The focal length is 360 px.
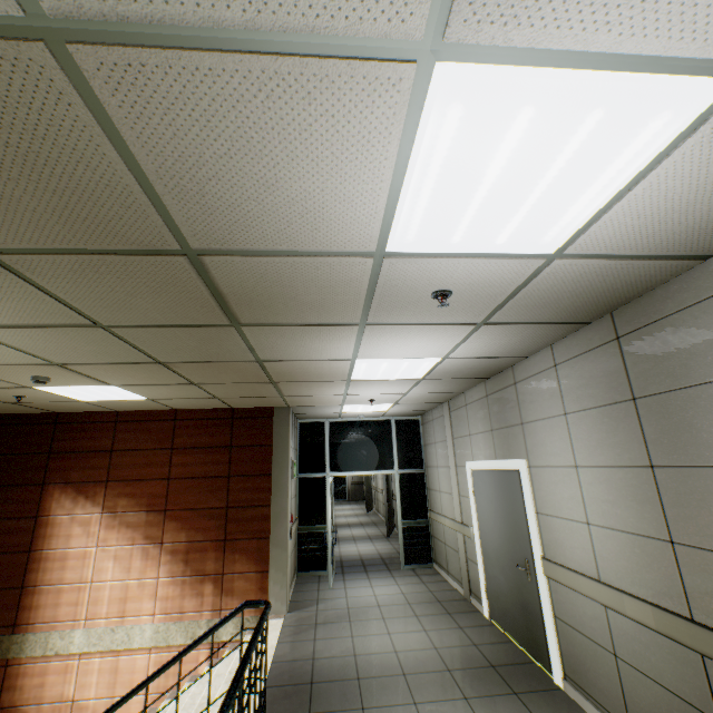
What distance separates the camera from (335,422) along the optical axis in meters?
8.56

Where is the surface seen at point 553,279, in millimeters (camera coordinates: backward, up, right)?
(-2287, 497, 1261)

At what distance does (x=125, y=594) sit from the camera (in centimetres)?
558

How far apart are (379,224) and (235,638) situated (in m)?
6.56

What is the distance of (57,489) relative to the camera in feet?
19.5

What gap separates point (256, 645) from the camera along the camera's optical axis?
2.87 m

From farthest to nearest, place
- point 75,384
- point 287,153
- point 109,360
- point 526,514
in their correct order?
point 75,384 > point 526,514 > point 109,360 > point 287,153

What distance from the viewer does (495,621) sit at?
4949mm

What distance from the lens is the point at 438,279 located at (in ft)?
7.31

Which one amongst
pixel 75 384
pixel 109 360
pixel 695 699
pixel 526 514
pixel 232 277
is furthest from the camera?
pixel 75 384

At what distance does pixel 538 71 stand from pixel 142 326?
2870 mm

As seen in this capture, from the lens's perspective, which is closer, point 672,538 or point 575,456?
point 672,538

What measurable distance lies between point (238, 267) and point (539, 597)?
4.53m

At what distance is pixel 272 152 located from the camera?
4.22 ft

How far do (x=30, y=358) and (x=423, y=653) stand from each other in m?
5.36

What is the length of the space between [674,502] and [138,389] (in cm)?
564

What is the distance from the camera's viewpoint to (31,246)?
1758mm

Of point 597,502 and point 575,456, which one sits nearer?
point 597,502

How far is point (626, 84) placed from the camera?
1.10 m

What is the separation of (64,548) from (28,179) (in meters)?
6.66

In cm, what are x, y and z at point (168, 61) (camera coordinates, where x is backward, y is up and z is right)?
(-99, 82, -52)

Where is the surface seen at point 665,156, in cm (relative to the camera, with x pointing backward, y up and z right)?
(-139, 78, 121)

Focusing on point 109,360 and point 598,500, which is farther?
point 109,360
